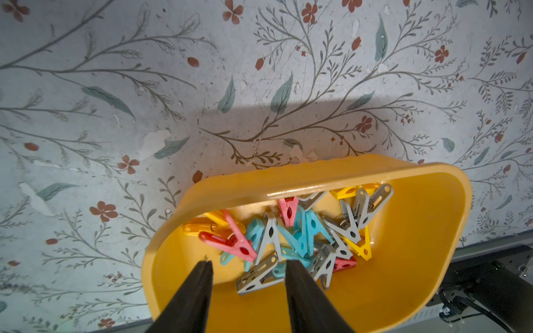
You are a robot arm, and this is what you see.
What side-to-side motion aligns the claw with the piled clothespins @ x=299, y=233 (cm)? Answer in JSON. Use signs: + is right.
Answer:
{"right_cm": 4.7}
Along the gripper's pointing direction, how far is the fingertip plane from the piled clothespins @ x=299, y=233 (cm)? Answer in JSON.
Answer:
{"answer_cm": 7.8}
